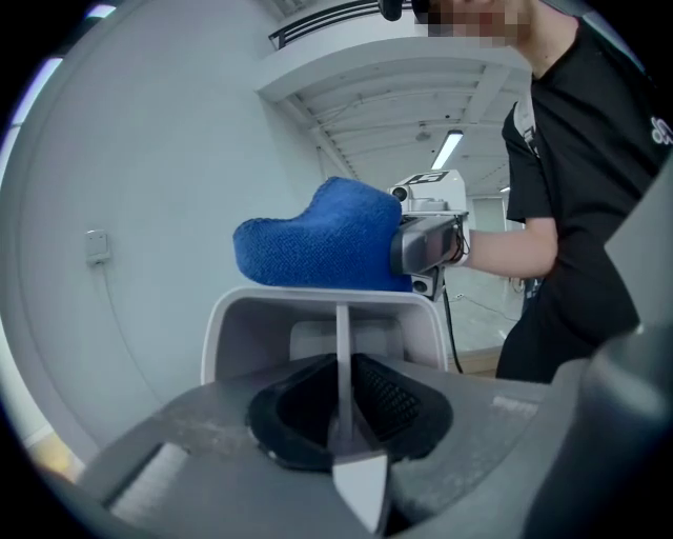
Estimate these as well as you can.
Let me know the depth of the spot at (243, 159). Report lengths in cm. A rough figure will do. About 67 cm
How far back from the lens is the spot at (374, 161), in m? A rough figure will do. About 2.41 m
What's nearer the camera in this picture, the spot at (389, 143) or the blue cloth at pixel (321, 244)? The blue cloth at pixel (321, 244)
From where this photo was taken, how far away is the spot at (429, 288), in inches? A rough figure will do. About 7 in
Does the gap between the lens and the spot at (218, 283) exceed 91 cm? No
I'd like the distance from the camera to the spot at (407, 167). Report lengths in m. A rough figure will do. About 2.61 m
